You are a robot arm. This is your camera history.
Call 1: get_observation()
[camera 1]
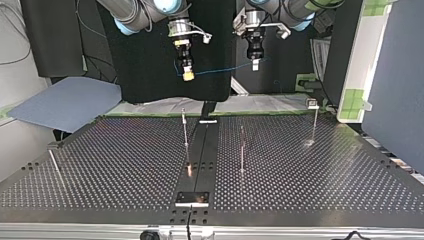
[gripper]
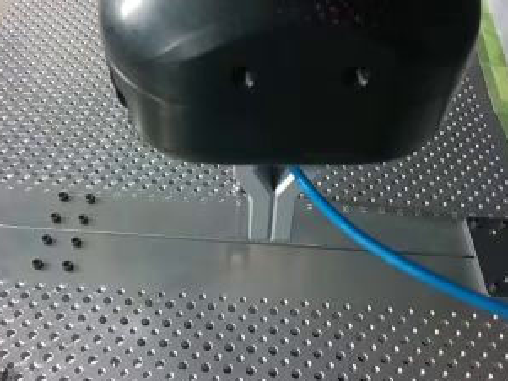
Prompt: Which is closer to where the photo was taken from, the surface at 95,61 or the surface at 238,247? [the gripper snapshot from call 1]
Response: the surface at 238,247

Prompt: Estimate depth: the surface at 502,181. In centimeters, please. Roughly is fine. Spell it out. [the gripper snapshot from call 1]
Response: sixty-two centimetres

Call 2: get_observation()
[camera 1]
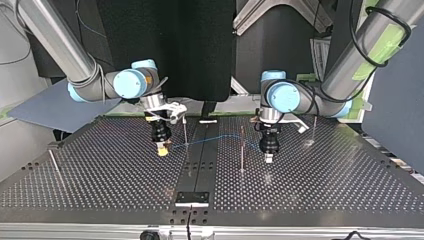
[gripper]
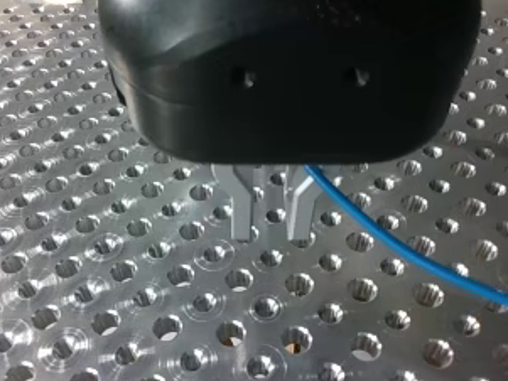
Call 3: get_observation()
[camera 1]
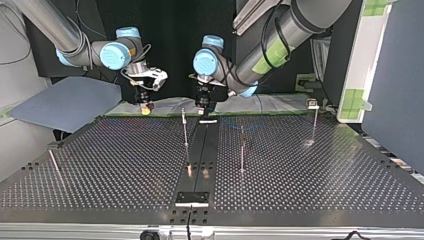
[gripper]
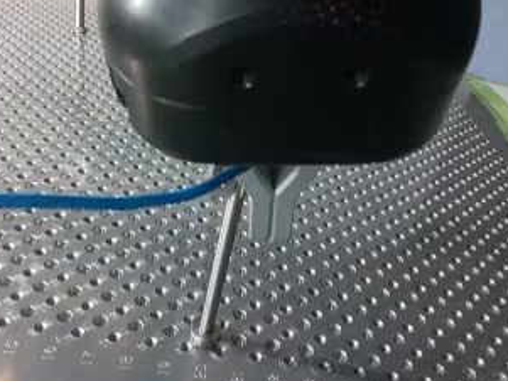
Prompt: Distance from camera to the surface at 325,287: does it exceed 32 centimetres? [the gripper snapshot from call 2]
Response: no

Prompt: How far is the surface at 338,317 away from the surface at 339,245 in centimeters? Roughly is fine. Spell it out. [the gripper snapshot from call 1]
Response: nine centimetres

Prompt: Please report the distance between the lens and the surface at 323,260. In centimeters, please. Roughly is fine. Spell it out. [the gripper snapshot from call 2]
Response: eighteen centimetres

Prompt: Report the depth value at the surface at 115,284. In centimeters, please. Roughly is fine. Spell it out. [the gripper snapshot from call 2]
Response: seventeen centimetres

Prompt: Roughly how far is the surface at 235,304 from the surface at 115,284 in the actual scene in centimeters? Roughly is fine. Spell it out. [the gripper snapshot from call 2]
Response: four centimetres

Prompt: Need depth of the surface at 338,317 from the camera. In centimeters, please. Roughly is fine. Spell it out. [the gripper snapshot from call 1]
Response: forty-nine centimetres

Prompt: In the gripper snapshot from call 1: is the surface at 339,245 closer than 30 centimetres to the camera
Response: no

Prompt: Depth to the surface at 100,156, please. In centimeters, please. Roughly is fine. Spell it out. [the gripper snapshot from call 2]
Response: twenty-two centimetres

